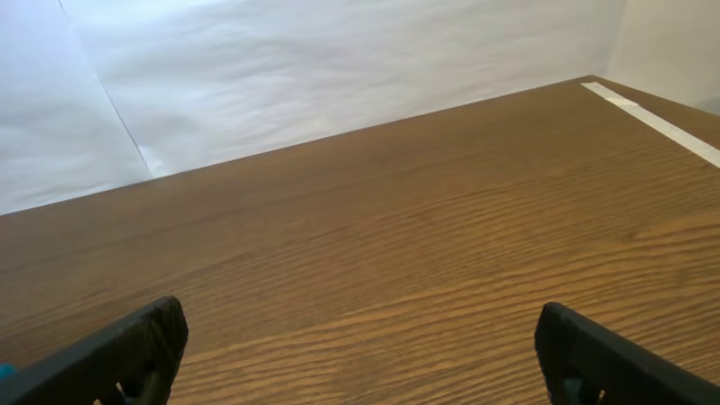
* **distance camera to the white wall seen at 336,68:** 0.564 m
* **measured depth of the surface at 546,129:** 0.515 m
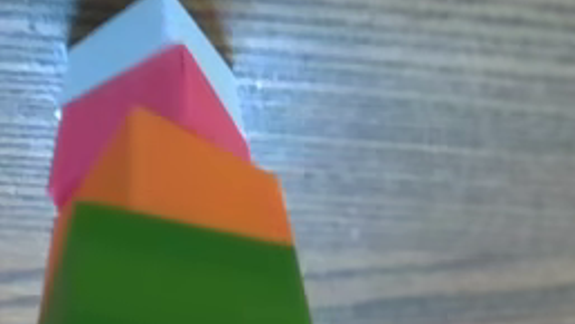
* **distance camera to the surface at 173,166:** 0.095 m
* **measured depth of the surface at 383,300:** 0.208 m
